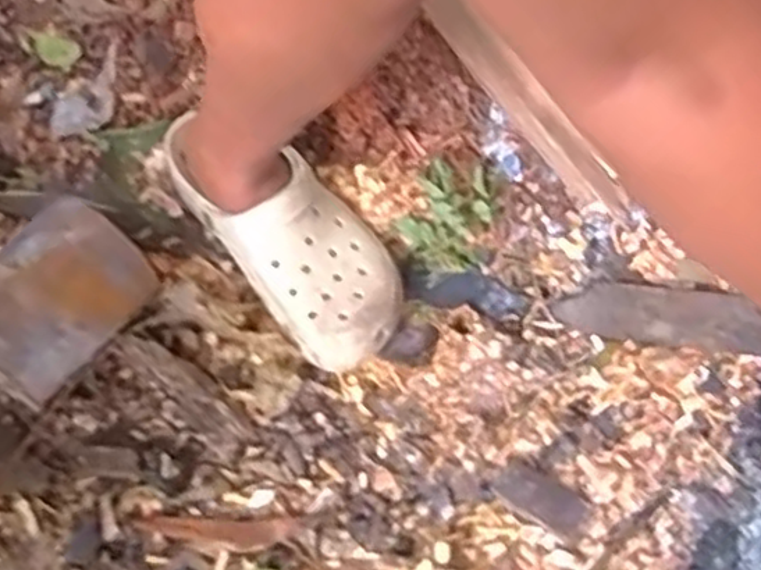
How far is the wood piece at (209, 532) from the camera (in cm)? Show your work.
Edge pixels: (138, 526), (302, 528)
True span ~ 12.3 cm
Span in the image = sqrt((302 - 138)**2 + (528 - 526)**2) = 164 px
Focal length ~ 850 px
Distance from the camera = focal length * true span / span in the image = 850 * 12.3 / 164 = 63.8 cm
